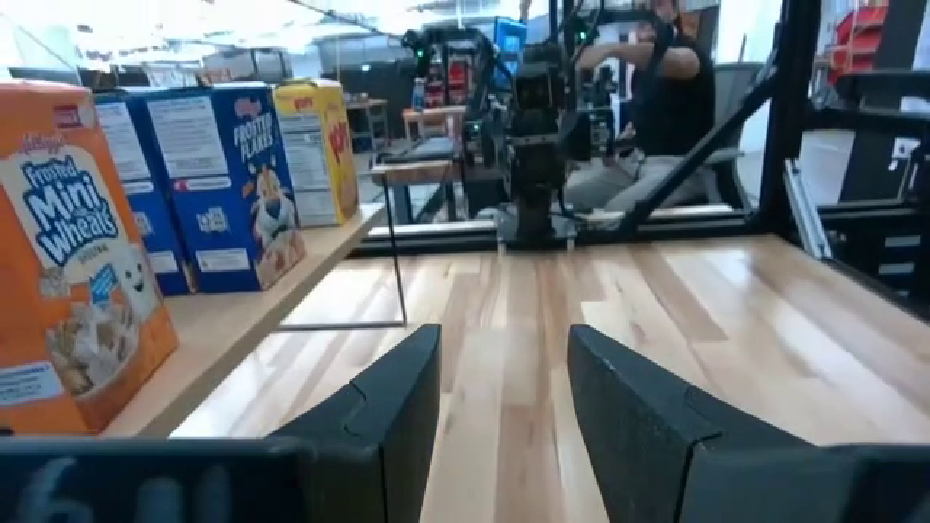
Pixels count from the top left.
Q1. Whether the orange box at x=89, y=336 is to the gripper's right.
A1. no

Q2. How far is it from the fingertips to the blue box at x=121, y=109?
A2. That's about 10.6 in.

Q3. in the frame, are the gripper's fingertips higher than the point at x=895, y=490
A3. Yes.

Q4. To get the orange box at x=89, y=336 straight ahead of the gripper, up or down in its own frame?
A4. Shift down.

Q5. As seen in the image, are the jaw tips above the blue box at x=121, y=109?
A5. No.

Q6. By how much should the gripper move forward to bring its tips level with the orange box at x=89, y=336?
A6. About 2.3 in along the axis.

